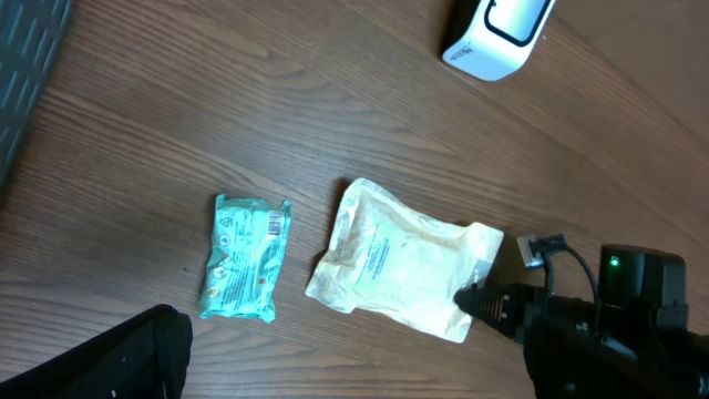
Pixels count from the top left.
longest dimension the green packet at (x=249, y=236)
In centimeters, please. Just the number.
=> 11.3
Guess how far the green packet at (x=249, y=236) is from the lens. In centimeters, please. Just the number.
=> 35.5
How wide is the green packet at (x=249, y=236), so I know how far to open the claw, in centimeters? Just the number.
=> 6.8
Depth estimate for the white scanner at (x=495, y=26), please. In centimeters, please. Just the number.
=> 39.6
